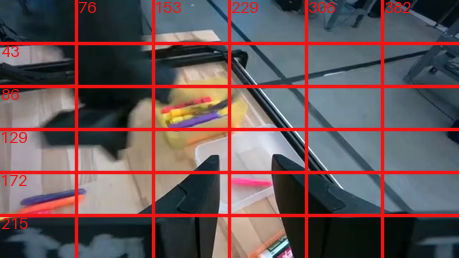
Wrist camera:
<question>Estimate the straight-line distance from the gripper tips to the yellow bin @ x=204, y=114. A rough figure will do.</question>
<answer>44 centimeters</answer>
